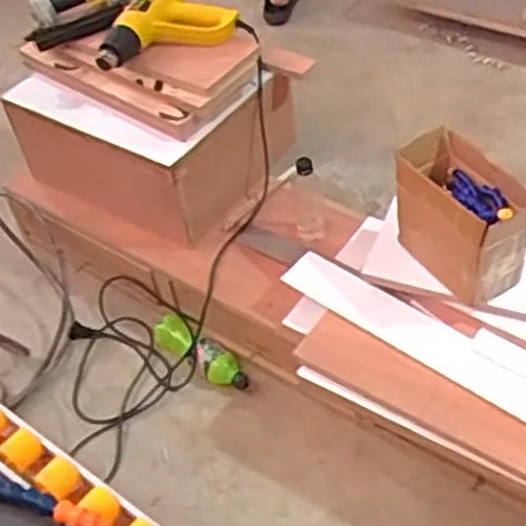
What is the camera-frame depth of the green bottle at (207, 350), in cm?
159.2
